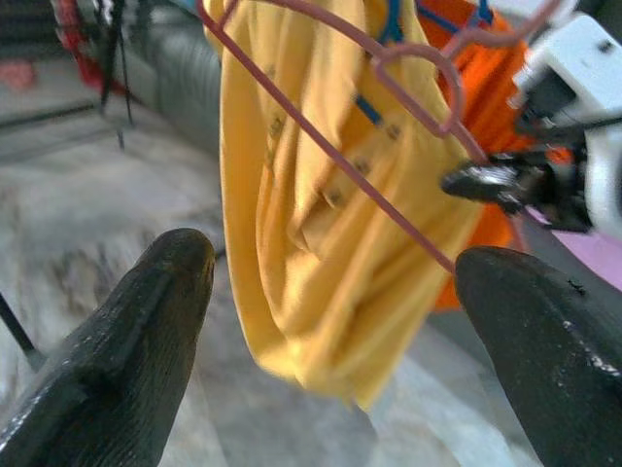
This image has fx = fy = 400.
Q: Camera-wise, pixel [43, 271] or pixel [190, 422], which is closer? Return JSON.
A: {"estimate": "pixel [190, 422]"}
Q: What distance is pixel [483, 293] from the camera at? I need it in centimeters. Return JSON.
A: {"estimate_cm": 8.6}
Q: Depth-wise, pixel [490, 183] or pixel [522, 346]: which comes first? Return JSON.
A: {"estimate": "pixel [522, 346]"}
Q: How far apart, point to point, are pixel [522, 346] and pixel [483, 293]? I need it in centimeters. Return JSON.
A: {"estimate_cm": 1.4}
Q: Camera-wise, pixel [101, 257] or pixel [490, 301], which is closer? Return JSON.
A: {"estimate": "pixel [490, 301]"}
